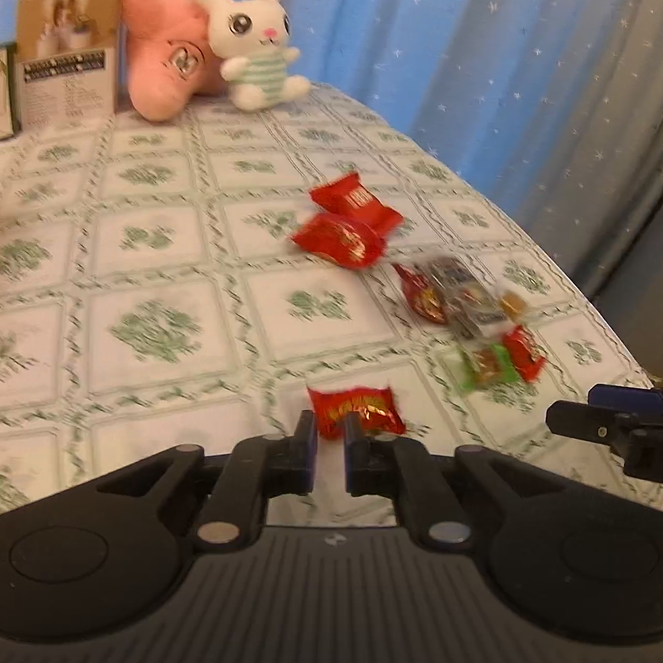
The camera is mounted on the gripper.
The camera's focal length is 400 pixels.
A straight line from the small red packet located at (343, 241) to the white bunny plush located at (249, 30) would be 33.0 cm long.
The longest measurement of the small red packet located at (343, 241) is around 5.5 cm.
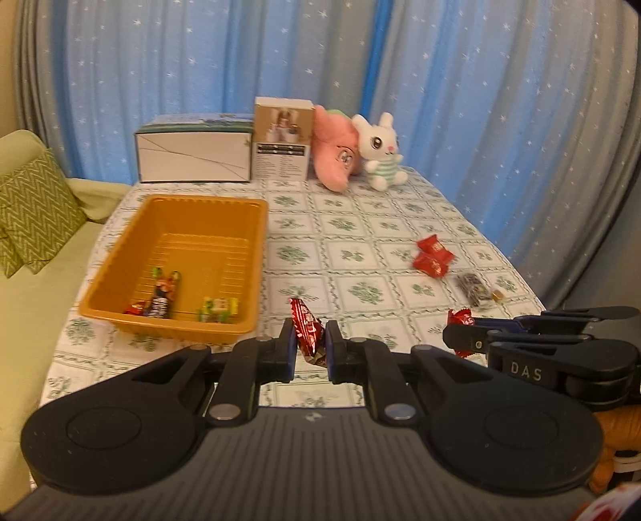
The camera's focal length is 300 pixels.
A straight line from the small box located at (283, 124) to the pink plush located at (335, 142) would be 13.5 cm long.
